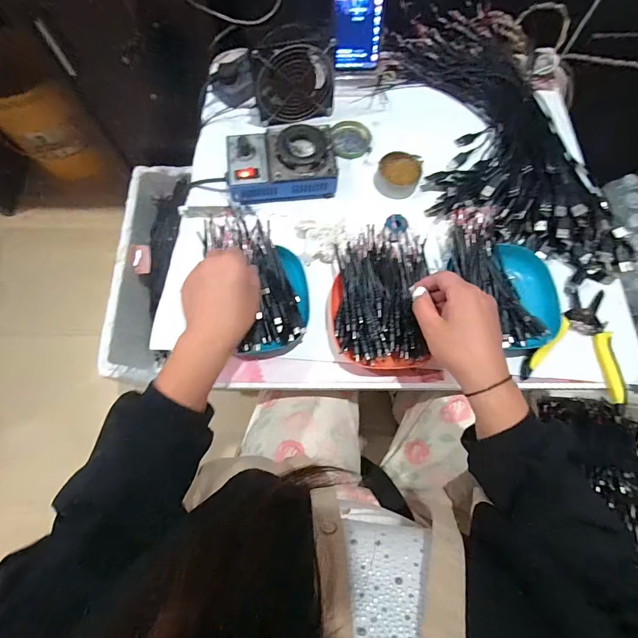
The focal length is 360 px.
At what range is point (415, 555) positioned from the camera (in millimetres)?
257

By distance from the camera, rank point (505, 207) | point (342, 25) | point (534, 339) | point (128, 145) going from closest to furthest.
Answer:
point (534, 339), point (505, 207), point (342, 25), point (128, 145)

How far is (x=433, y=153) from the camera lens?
55.1 cm

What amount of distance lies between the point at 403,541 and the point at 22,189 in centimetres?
137.0

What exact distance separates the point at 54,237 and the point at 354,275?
1093 mm

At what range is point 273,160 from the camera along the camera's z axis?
1.601ft

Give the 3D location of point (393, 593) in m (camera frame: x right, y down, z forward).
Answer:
(0.048, 0.177, 0.229)

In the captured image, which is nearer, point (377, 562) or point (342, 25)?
point (377, 562)

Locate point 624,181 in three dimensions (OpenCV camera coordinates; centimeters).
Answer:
(76.5, -34.4, 89.3)

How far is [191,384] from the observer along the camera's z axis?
1.074 feet

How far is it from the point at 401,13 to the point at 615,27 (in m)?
0.49

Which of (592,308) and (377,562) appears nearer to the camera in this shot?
(377,562)

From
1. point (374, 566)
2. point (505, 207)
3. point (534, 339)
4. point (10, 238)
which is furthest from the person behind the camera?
point (10, 238)

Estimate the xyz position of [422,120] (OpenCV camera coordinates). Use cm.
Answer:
(16.7, -31.8, 57.1)

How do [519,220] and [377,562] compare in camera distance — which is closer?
[377,562]

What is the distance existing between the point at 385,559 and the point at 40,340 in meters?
1.16

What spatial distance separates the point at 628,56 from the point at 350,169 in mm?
672

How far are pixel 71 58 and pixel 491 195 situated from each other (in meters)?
0.81

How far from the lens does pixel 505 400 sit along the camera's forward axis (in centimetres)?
30.7

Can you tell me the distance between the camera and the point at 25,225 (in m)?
1.09

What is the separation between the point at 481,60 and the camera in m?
0.58

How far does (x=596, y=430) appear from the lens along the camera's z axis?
0.65m

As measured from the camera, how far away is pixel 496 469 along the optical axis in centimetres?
33.3
